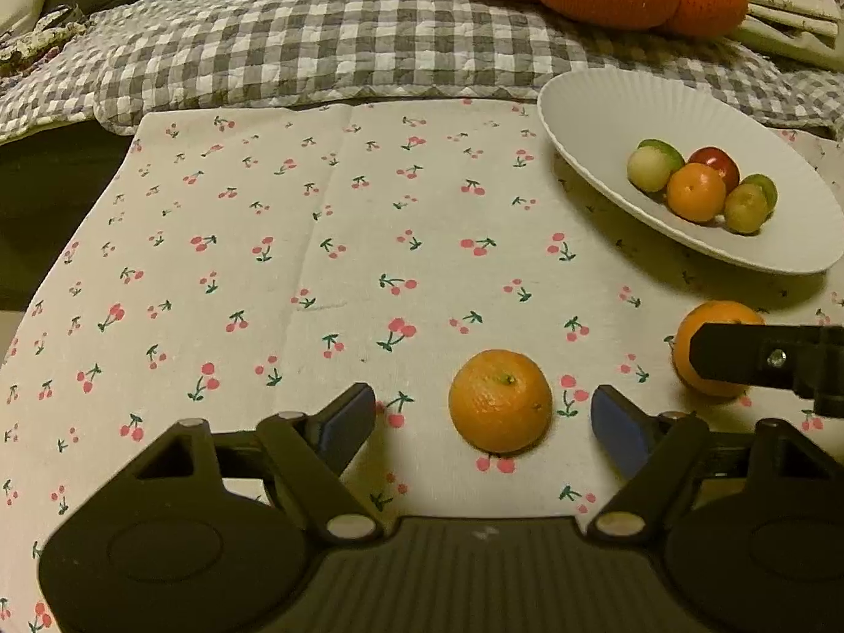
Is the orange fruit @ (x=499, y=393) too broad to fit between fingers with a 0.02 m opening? yes
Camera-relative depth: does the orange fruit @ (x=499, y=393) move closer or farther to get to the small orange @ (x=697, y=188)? farther
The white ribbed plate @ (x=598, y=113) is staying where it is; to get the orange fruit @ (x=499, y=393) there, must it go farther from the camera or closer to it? farther
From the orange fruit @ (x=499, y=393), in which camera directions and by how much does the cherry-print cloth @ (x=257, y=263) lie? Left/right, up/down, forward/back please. left: 0.117 m, then up: 0.045 m, then forward: 0.061 m
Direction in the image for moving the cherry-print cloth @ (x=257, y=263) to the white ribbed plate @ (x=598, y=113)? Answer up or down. up
